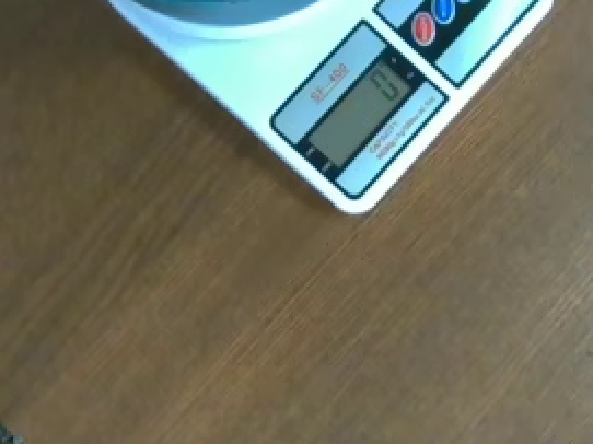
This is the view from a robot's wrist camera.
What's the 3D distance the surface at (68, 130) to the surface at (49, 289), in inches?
3.1
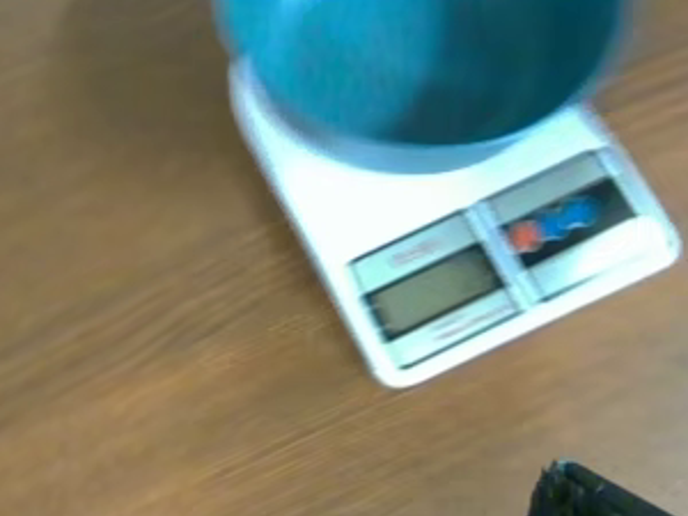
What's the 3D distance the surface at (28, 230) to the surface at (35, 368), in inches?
2.9
